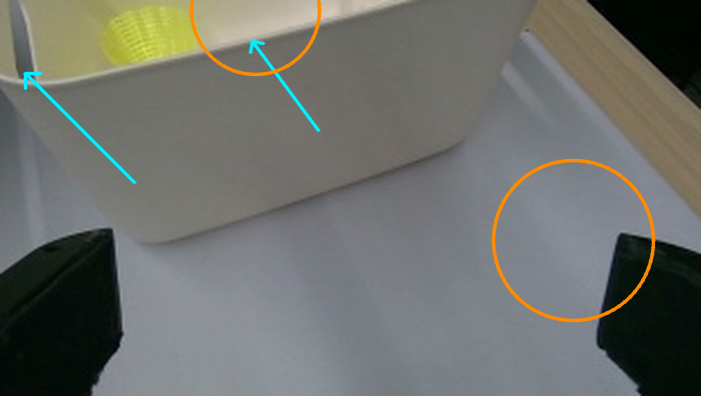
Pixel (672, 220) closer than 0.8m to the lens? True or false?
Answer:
true
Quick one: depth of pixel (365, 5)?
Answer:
roughly 0.397m
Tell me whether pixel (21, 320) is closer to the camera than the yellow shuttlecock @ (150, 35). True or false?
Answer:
true
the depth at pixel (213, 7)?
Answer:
roughly 0.360m
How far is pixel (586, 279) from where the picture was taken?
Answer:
roughly 0.304m
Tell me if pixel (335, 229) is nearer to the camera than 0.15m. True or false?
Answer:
false
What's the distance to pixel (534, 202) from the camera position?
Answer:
roughly 0.329m
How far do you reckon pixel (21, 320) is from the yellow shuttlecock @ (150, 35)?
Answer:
roughly 0.289m
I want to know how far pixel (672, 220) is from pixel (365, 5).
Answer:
roughly 0.265m
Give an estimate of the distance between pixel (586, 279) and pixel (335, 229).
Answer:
roughly 0.153m
